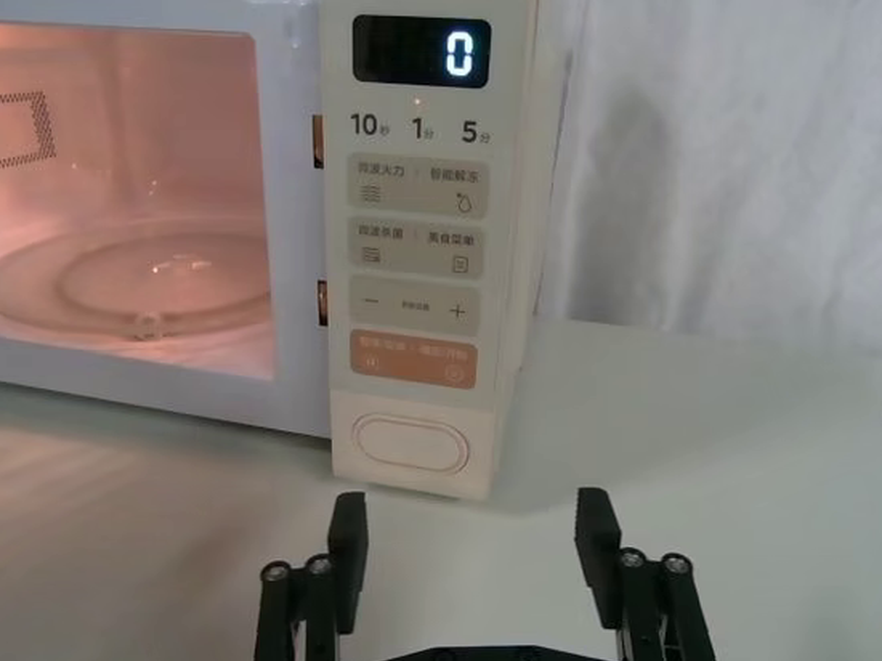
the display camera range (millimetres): 234
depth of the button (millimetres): 305
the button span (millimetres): 58
